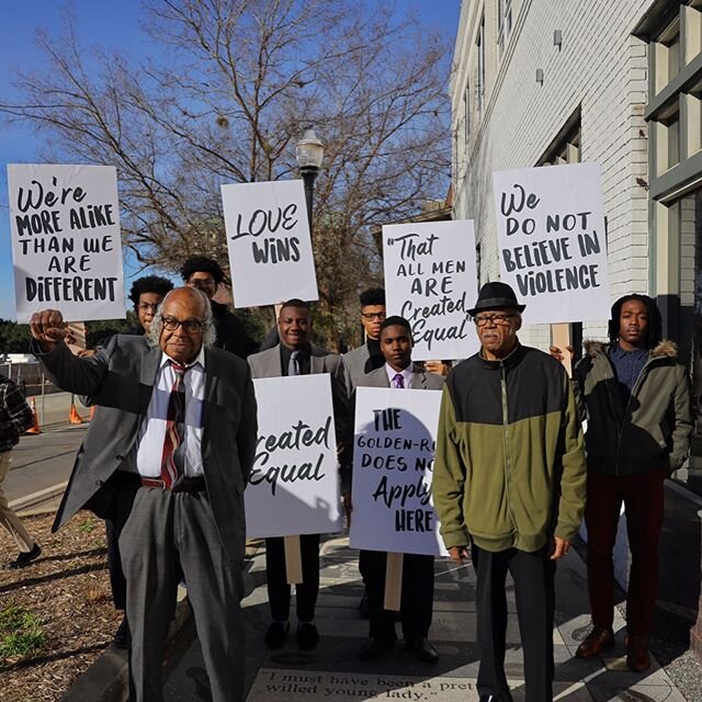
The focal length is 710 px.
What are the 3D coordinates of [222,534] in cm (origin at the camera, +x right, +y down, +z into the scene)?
(-54, 78, 300)

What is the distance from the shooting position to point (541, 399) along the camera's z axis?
3207mm

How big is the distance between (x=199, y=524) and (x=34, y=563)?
308 centimetres

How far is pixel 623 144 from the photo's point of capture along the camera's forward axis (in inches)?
221

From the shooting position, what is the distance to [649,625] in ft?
12.9

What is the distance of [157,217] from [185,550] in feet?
42.1

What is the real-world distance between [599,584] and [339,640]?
62.2 inches

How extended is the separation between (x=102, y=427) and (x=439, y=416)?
1.67 metres

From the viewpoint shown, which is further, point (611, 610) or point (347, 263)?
point (347, 263)

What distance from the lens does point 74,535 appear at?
20.3 ft

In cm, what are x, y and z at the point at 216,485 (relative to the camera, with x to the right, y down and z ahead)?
(-57, 57, 300)

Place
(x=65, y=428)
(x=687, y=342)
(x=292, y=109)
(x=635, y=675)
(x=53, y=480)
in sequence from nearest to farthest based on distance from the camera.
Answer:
(x=635, y=675) → (x=687, y=342) → (x=53, y=480) → (x=292, y=109) → (x=65, y=428)

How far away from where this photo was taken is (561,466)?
3.29 m

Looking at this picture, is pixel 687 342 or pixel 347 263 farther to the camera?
pixel 347 263

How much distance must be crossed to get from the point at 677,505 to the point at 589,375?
1.09m

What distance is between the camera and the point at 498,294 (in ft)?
10.8

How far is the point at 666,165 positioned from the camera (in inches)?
206

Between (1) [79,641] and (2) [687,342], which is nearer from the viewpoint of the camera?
(1) [79,641]

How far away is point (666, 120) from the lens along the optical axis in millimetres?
5219

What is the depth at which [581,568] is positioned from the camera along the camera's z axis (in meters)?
5.71

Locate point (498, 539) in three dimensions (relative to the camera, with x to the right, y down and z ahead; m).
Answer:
(0.67, 0.86, 3.25)

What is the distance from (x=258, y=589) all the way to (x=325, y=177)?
1076 cm

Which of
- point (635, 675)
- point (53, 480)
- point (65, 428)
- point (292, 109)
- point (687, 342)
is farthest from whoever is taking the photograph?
point (65, 428)
